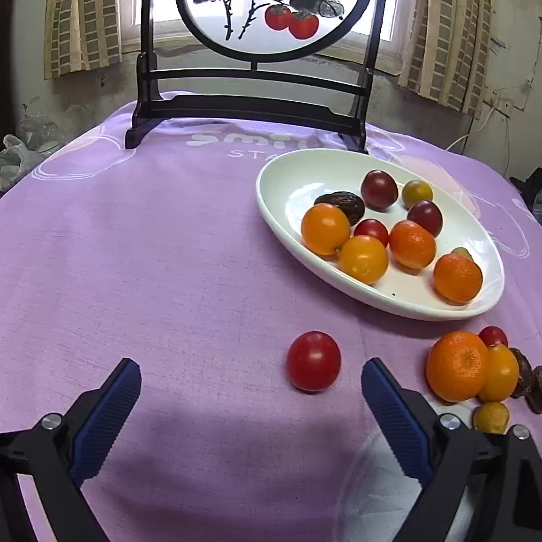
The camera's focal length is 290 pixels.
Question: If the photo is cropped starting at the lower edge, would the loose red tomato at (313, 360) be removed before the round painted screen at (250, 111)?
Answer: yes

Question: To touch the round painted screen at (250, 111), would the camera have to travel farther than the loose red tomato at (313, 360) is from it?
Answer: yes

Question: With pixel rows counted downward from the top edge, which has the smaller row number, the loose red tomato at (313, 360) or the round painted screen at (250, 111)?
Answer: the round painted screen

